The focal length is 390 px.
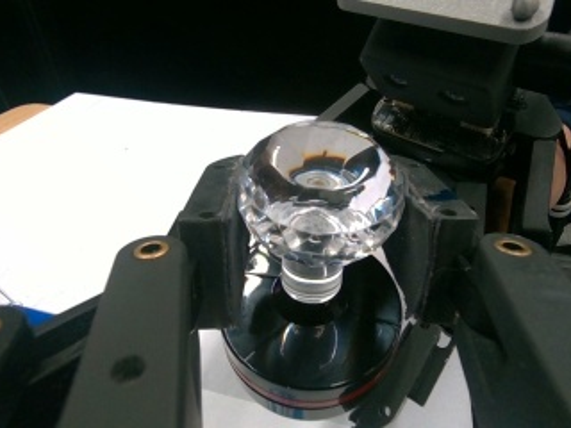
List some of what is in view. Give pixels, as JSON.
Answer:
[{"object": "faceted clear knob", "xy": [320, 191]}]

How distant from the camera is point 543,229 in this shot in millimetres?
117

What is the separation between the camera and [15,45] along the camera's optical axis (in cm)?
116.5

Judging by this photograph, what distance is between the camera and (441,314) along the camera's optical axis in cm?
8.5

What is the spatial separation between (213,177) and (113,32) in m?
1.180

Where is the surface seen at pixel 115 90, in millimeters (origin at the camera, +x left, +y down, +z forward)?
(516, -376, 1179)

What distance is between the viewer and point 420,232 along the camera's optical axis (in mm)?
82

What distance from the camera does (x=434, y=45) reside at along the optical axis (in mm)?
123

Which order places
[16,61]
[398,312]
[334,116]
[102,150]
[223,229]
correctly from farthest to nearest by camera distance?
1. [16,61]
2. [102,150]
3. [334,116]
4. [398,312]
5. [223,229]

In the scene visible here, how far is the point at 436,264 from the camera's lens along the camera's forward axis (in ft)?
0.259

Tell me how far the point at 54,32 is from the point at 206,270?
1408mm

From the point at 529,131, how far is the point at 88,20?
126.2 centimetres

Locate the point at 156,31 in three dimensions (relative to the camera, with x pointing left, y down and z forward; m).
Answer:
(0.329, -0.465, 0.988)

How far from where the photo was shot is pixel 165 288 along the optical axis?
0.065m

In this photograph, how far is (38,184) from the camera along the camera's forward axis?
1.202 ft

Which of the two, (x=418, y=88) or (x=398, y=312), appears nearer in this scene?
(x=398, y=312)

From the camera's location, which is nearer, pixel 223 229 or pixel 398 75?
pixel 223 229

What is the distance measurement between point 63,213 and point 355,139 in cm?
32.2
